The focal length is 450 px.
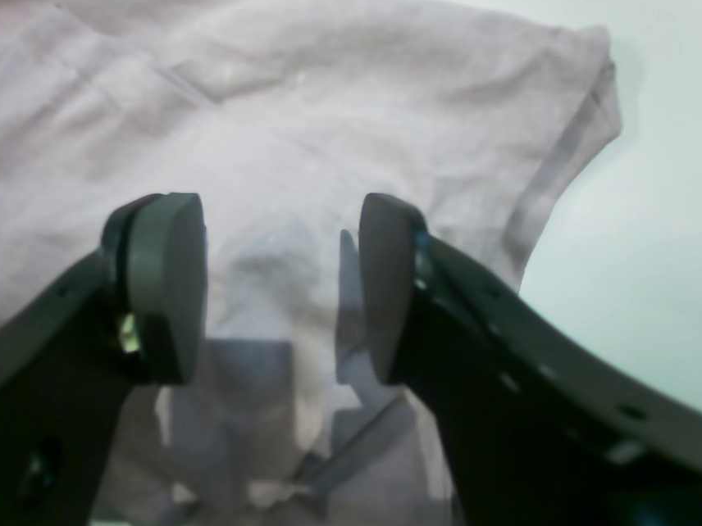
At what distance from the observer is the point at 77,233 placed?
0.128 m

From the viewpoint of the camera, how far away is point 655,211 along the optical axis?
16.8cm

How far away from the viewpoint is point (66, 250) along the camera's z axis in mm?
126

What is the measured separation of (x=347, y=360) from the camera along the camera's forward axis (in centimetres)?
13.7

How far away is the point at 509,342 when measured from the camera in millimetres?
67

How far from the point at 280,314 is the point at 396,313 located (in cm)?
5.3

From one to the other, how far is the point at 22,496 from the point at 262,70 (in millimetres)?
135

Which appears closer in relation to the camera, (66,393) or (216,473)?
(66,393)

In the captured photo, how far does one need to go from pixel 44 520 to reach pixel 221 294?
0.075m

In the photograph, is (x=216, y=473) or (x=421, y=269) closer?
(x=421, y=269)

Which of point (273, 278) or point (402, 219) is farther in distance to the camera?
point (273, 278)

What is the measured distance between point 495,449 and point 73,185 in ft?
0.438

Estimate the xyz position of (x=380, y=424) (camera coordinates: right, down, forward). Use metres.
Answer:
(0.008, 0.049, 0.138)

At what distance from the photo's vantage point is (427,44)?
0.152 metres

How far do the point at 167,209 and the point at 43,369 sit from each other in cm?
3.7

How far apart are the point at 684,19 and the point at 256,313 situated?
0.597ft

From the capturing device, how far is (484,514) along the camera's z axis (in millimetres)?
77

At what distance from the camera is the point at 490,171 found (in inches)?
6.12

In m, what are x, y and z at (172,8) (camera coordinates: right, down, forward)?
(-0.062, -0.089, 0.149)

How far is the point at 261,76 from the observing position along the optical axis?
0.150m

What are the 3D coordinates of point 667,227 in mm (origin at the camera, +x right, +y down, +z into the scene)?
(110, -13, 169)
